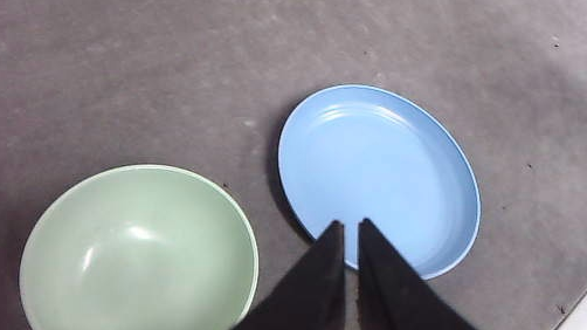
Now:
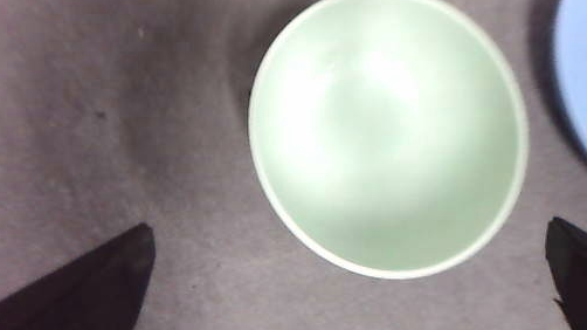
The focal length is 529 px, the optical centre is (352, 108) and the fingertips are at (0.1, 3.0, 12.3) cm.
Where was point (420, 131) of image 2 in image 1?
[185, 270]
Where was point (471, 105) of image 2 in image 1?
[220, 237]
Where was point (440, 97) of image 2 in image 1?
[196, 239]
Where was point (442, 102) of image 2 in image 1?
[199, 242]
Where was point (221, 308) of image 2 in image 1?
out of view
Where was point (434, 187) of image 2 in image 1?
[203, 309]
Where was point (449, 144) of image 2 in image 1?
[210, 272]
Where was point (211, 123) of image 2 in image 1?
out of view
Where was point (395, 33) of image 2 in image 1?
[146, 199]
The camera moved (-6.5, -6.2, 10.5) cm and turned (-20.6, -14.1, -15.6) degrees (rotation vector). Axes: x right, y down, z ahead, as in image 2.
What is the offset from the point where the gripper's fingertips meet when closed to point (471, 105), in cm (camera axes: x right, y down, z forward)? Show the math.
Same point in image 1: (220, 237)
Lens distortion: small
Without the rotation = (220, 237) rotated by (20.6, 14.1, 15.6) degrees = (351, 23)
Shift in x = 351 − 471 = -120 px
Pixels from centre = 351 − 352 = -1 px
Depth = (focal length × move right − pixels from centre × move ahead) ÷ shift = (529 × (-6.5) − (-1) × 10.5) ÷ (-120) = (-3438.5 − (-10.5)) ÷ (-120) = -3428 ÷ (-120) = 28.6 cm
Right of the camera = (x − centre x) × depth ÷ focal length = (471 − 352) × 28.6 ÷ 529 = 6.4 cm
Down from the camera = (y − centre y) × depth ÷ focal length = (105 − 108) × 28.6 ÷ 529 = -0.2 cm
From the fingertips = (right, down, depth) − fingertips = (6.4, -0.2, 28.6) − (0.1, 3.0, 12.3) = (6.3, -3.2, 16.3) cm
Is that point where the fingertips would close? no
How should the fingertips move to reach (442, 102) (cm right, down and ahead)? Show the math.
Same point in image 1: (199, 242)
Lens distortion: small
Without the rotation = (199, 242) rotated by (20.6, 14.1, 15.6) degrees = (331, 22)
Shift in x = 331 − 442 = -111 px
Pixels from centre = 331 − 352 = -21 px
Depth = (focal length × move right − pixels from centre × move ahead) ÷ shift = (529 × (-6.5) − (-21) × 10.5) ÷ (-111) = (-3438.5 − (-220.5)) ÷ (-111) = -3218 ÷ (-111) = 29.0 cm
Right of the camera = (x − centre x) × depth ÷ focal length = (442 − 352) × 29.0 ÷ 529 = 4.9 cm
Down from the camera = (y − centre y) × depth ÷ focal length = (102 − 108) × 29.0 ÷ 529 = -0.3 cm
From the fingertips = (right, down, depth) − fingertips = (4.9, -0.3, 29.0) − (0.1, 3.0, 12.3) = (4.8, -3.3, 16.7) cm
Is that point where the fingertips would close? no
